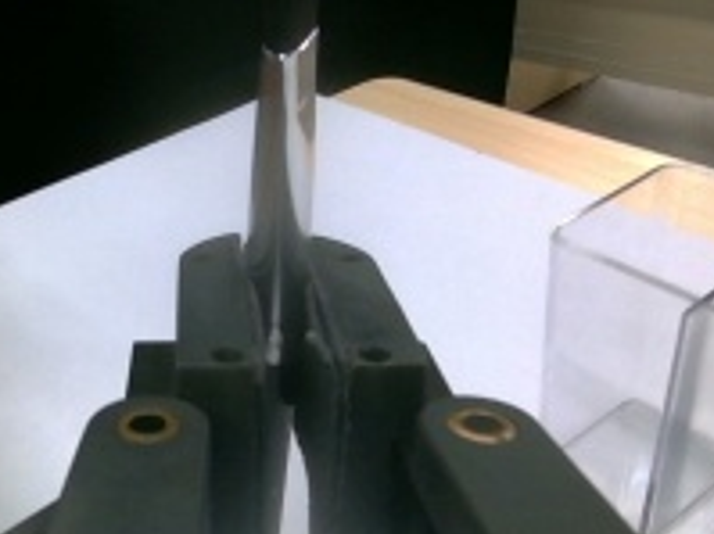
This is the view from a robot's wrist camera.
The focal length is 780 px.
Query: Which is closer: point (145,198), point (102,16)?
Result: Point (145,198)
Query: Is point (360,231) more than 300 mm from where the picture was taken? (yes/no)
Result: Yes
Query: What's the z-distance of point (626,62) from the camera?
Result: 1626 mm
